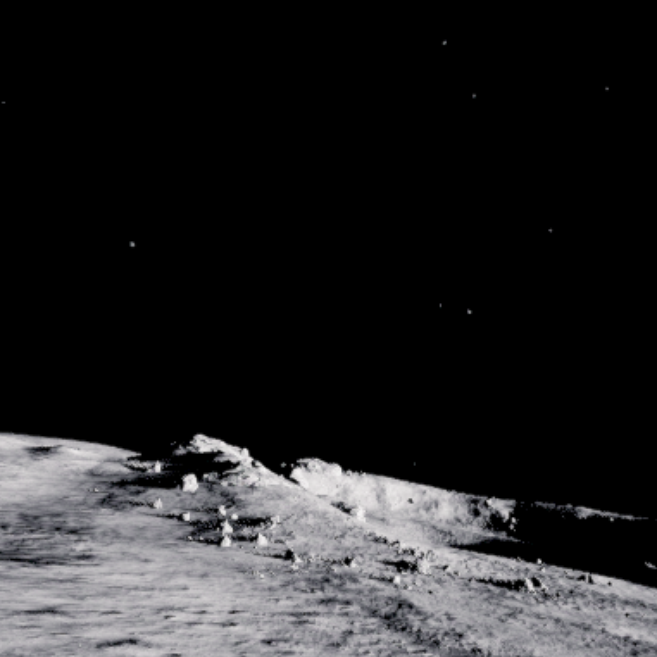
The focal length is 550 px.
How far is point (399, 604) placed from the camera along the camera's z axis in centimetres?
3059

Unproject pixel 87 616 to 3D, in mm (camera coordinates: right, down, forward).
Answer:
(-6680, 8060, 14198)

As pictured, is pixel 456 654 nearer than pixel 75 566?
Yes

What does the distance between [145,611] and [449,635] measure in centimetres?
1382

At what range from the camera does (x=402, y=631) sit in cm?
2179

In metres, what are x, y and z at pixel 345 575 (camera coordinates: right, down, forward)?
(1.36, 20.00, 41.51)

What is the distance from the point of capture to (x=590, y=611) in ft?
146

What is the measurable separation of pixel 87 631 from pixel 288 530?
57.6 metres

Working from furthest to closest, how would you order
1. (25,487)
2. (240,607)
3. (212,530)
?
(25,487)
(212,530)
(240,607)

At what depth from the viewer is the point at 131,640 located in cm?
1260

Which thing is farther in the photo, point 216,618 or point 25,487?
point 25,487

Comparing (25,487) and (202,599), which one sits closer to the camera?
(202,599)

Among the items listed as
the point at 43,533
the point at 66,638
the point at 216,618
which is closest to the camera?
the point at 66,638

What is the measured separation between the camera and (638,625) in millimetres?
40371

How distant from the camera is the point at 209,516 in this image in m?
69.8

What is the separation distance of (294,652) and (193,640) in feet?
9.75

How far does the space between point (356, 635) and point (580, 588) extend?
57.5m

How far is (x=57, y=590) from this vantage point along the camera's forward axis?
17.4m

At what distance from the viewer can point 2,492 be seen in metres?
67.2

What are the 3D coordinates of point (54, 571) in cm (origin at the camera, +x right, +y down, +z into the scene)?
(-1161, 1046, 2200)

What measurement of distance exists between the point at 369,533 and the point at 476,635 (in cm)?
5431

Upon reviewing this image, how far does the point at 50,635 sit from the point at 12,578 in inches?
333

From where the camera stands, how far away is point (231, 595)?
23.9 meters
